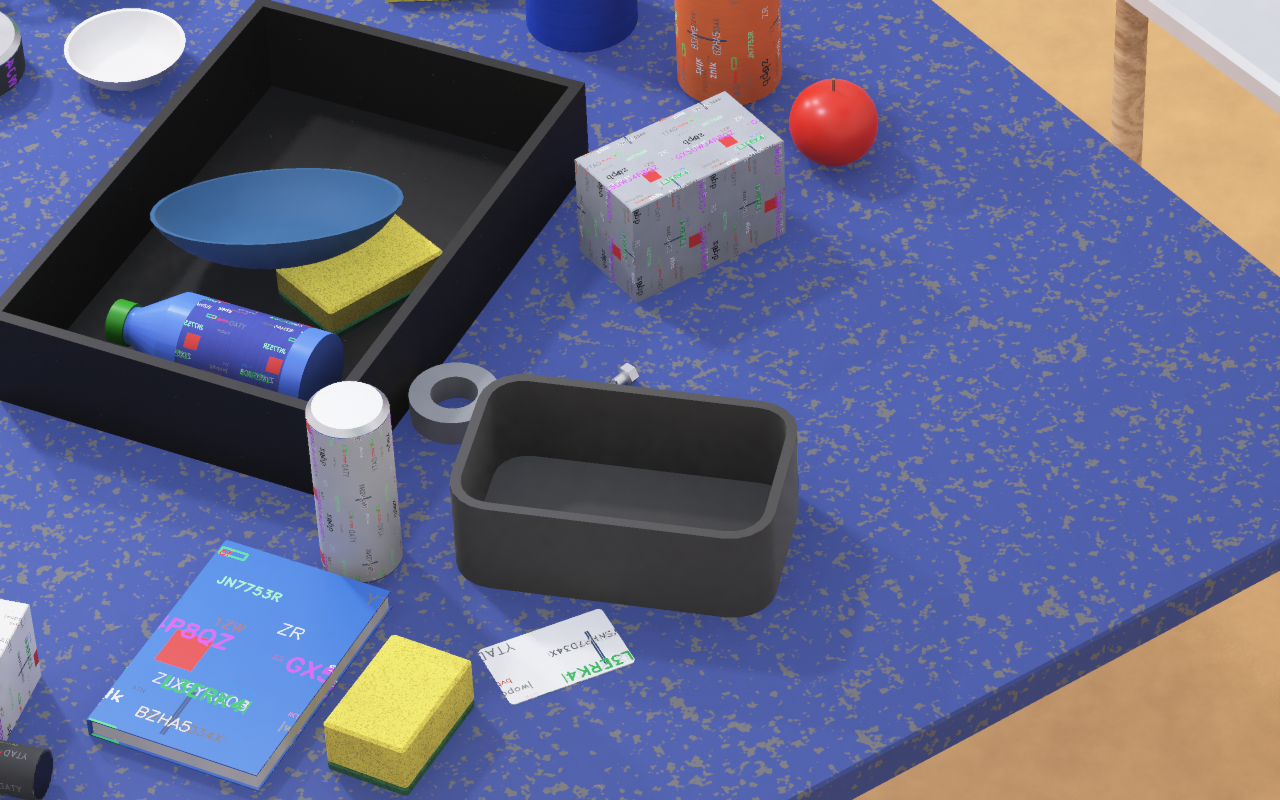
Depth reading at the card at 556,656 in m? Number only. 2.97
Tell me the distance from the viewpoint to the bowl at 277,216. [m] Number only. 3.27
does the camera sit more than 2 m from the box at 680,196 yes
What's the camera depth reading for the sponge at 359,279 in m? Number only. 3.21
